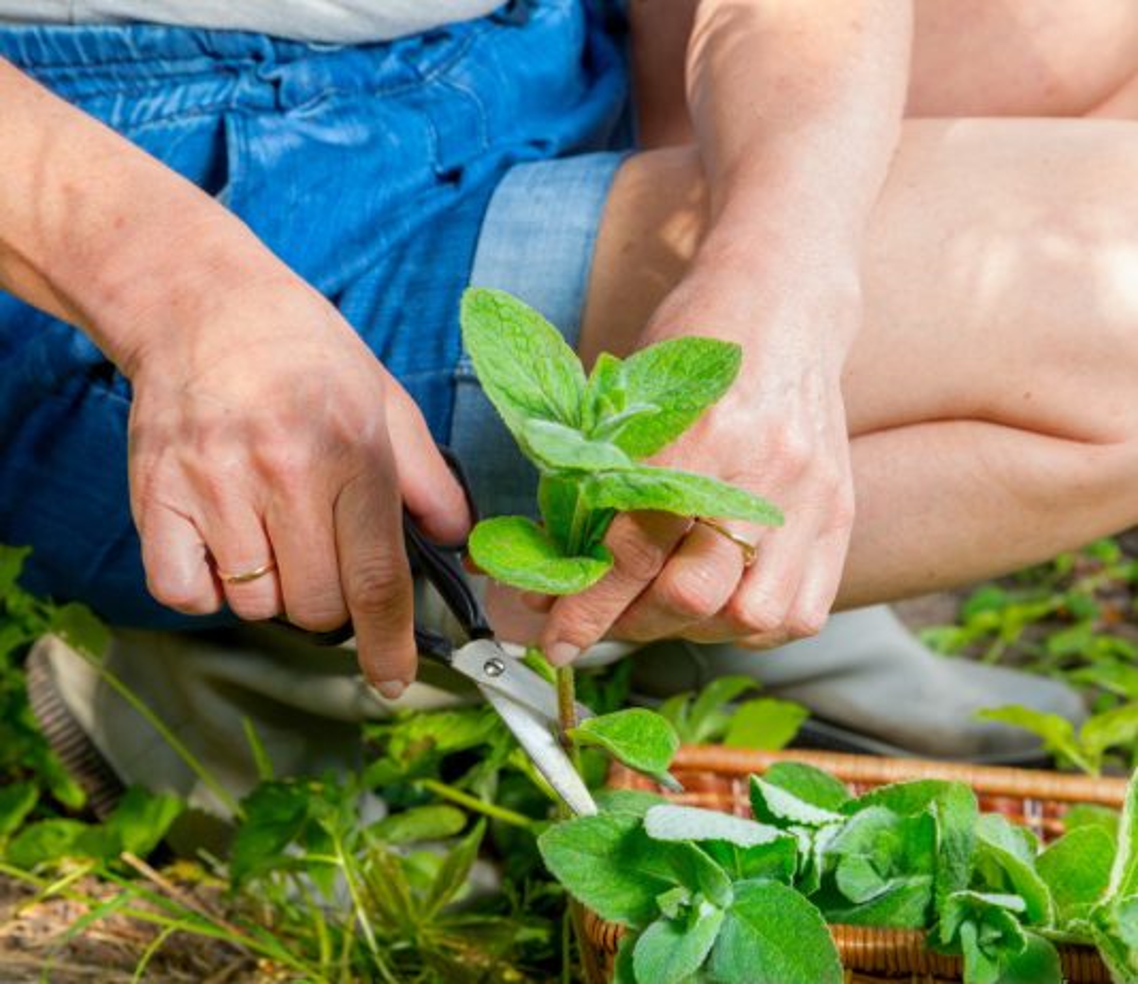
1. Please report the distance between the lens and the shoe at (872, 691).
It's about 55.3 in away.
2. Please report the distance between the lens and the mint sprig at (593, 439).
It's about 32.9 in away.
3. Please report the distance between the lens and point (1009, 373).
It's about 43.4 in away.
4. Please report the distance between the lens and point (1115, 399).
It's about 43.5 in away.
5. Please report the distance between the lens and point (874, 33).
It's about 42.6 in away.
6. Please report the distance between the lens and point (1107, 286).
It's about 42.9 in away.
